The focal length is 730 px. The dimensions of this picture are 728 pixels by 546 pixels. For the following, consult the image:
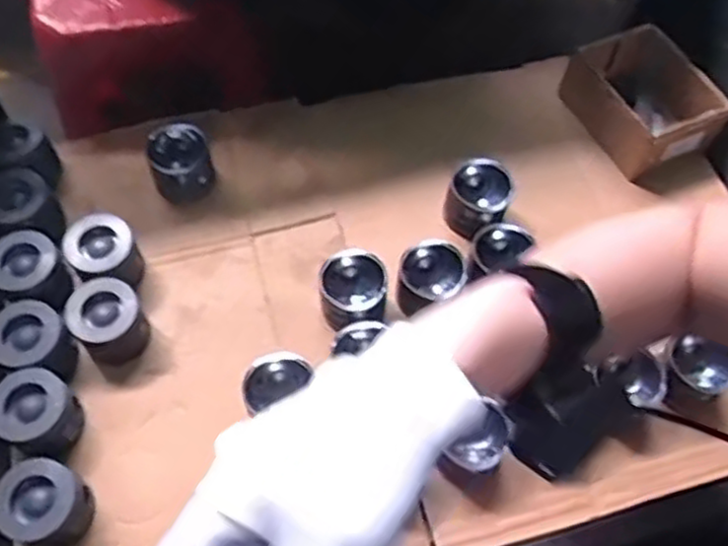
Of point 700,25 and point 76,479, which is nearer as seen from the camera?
point 76,479

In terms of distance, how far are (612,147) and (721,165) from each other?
15.1 centimetres

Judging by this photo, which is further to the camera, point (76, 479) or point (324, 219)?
point (324, 219)

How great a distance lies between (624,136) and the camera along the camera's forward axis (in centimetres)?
105.4

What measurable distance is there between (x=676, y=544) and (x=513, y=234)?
524mm

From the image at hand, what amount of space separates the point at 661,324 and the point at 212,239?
0.726 meters

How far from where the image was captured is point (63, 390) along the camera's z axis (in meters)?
0.838

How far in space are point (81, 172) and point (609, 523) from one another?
85.3 centimetres

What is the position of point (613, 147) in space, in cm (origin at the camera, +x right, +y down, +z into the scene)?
(36.5, -18.5, 107.8)

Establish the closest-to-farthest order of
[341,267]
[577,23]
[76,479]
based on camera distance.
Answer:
[76,479] → [341,267] → [577,23]

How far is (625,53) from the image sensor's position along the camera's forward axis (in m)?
1.096

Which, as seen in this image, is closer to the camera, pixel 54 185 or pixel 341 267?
pixel 341 267

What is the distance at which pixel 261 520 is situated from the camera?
269mm

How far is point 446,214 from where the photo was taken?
1009mm

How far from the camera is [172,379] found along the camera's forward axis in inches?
35.82

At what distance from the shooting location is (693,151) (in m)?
1.050

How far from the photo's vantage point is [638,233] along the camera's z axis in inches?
15.37

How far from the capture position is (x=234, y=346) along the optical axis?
3.091ft

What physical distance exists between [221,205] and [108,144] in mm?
191

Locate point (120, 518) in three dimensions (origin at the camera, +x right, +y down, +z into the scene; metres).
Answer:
(-0.278, 0.282, 0.837)

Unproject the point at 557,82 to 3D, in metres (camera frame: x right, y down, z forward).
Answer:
(0.297, -0.293, 1.126)

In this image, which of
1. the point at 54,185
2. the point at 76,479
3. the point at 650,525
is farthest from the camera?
the point at 54,185

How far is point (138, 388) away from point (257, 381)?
0.523 ft
